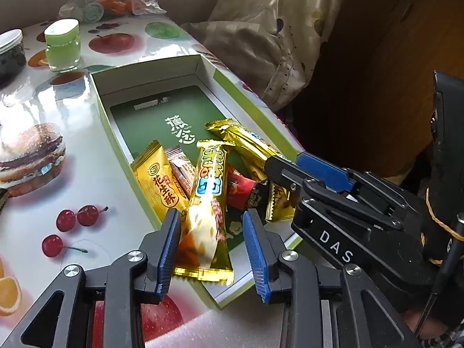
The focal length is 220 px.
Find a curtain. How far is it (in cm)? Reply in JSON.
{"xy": [268, 12], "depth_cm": 53.6}
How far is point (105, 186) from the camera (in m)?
0.171
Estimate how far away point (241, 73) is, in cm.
57.6
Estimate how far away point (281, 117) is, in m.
0.721
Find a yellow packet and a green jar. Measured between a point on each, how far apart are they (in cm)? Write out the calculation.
Yellow packet: at (159, 184), depth ≈ 15.9 cm
Green jar: at (62, 45), depth ≈ 20.9 cm
Difference in the image plane ≈ 23.3 cm
Depth difference = 20.9 - 15.9 = 5.0 cm
Total distance = √(difference in the image plane² + depth difference²) = √(23.3² + 5.0²) = 23.8 cm
